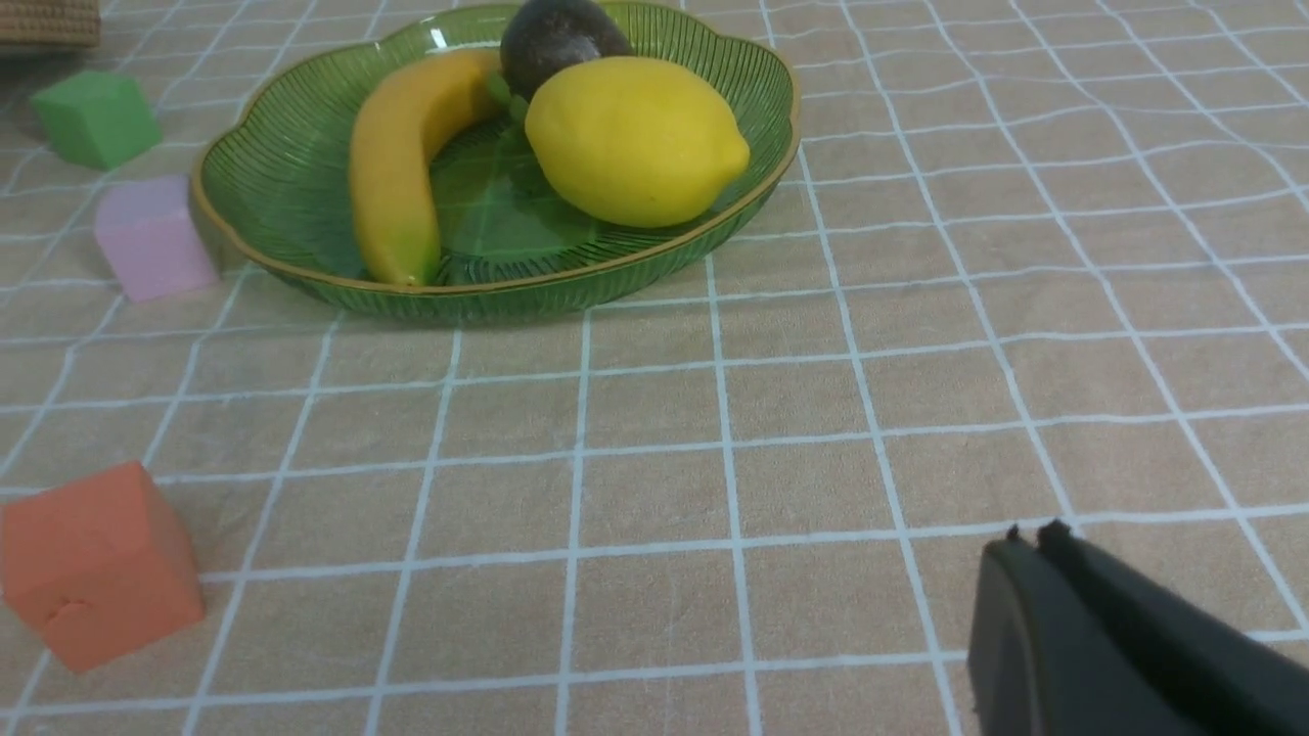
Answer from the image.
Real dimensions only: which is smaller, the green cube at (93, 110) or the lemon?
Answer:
The green cube.
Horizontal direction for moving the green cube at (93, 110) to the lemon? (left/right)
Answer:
Right.
